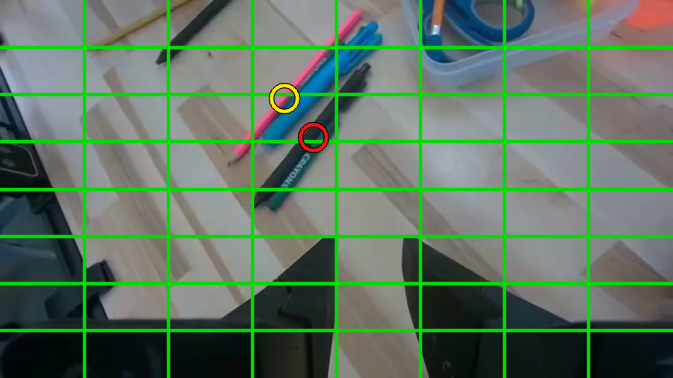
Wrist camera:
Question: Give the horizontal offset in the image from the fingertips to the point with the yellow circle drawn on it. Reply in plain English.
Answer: I'd say 55 mm to the left.

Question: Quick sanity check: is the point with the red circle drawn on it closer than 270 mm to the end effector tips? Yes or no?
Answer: Yes

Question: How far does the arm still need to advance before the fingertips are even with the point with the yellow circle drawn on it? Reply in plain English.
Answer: 196 mm.

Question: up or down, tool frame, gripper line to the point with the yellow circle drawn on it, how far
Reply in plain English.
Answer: Just 28 mm up.

